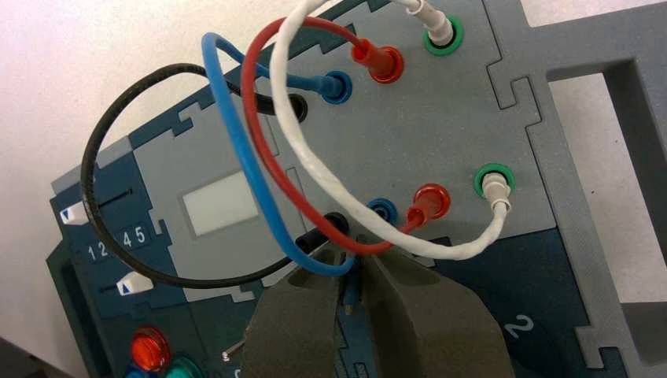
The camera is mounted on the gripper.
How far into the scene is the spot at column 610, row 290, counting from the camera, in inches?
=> 4.5 inches
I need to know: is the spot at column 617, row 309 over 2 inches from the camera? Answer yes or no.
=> yes
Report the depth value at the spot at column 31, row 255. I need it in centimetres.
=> 45.6 centimetres
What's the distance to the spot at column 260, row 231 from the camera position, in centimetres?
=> 17.4 centimetres
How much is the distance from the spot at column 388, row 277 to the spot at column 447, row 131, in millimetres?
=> 64 millimetres
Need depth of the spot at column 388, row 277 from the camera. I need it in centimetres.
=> 9.4 centimetres
